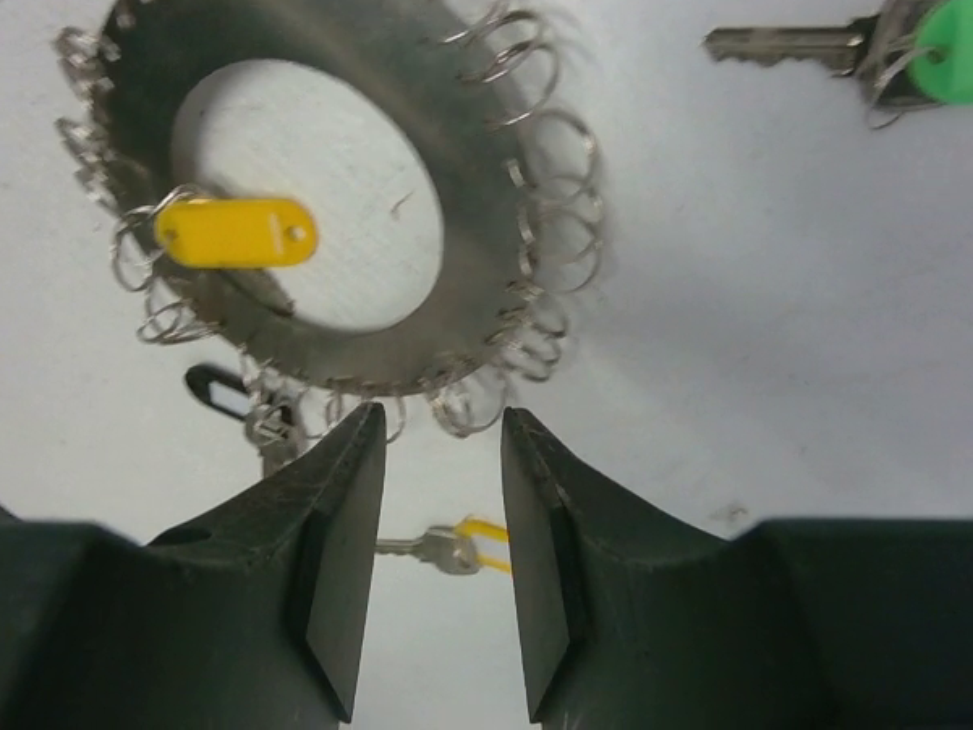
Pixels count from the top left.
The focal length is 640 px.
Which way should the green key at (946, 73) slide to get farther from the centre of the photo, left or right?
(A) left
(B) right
B
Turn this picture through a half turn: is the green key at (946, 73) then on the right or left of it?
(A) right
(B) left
B
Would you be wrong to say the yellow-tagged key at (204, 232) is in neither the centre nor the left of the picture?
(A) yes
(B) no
A
